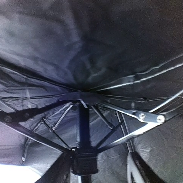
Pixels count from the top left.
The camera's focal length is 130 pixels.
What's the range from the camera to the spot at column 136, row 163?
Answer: 7.0 centimetres
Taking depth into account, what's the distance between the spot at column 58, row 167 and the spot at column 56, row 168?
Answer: 0.2 centimetres
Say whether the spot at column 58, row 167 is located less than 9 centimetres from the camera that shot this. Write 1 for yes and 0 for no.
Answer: 1
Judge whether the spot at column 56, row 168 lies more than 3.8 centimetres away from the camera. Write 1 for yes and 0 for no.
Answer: 1
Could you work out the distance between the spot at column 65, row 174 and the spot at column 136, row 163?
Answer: 4.6 centimetres
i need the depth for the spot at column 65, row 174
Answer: 7.3 centimetres
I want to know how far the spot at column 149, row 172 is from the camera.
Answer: 5.9 centimetres
